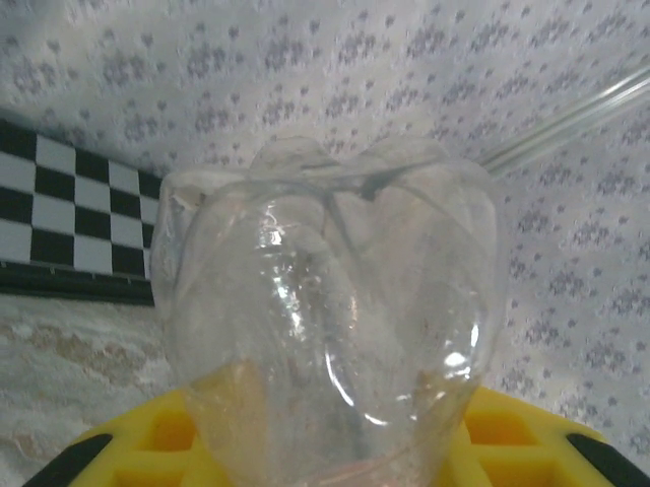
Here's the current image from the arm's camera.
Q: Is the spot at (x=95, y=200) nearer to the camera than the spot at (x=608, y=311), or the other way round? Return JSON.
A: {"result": "spot at (x=95, y=200)"}
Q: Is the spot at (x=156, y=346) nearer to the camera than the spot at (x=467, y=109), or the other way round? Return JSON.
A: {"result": "spot at (x=156, y=346)"}
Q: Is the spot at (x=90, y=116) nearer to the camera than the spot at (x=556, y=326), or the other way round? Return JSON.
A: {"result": "spot at (x=90, y=116)"}
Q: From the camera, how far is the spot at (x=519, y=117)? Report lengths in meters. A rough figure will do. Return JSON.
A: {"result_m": 0.65}
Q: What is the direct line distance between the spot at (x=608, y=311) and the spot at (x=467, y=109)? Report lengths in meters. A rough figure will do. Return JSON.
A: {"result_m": 0.37}
